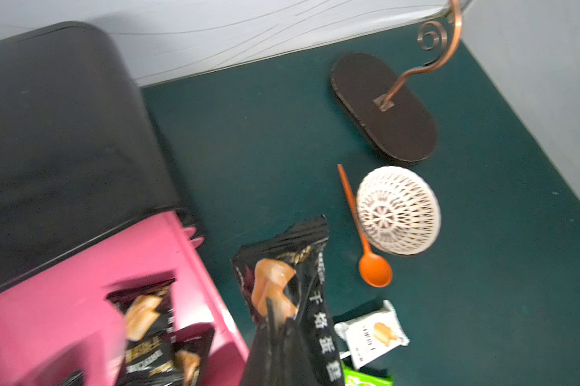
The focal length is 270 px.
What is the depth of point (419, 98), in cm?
48.1
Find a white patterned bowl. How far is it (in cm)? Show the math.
Location: (397, 204)
Opposite edges: (357, 210), (439, 210)
Size in pixels = 439 − 357 = 82 px
Real size ≈ 10.6 cm
Depth = focal length × real size ÷ size in pixels = 270 × 10.6 ÷ 82 = 34.9 cm
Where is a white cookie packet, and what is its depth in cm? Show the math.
Location: (371, 333)
Opposite edges: (348, 346), (398, 321)
Size in pixels = √((398 − 348)² + (346 − 321)²) = 56 px
Real size ≈ 7.2 cm
Depth = focal length × real size ÷ size in pixels = 270 × 7.2 ÷ 56 = 34.7 cm
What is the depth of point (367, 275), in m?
0.364
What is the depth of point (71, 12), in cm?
28.7
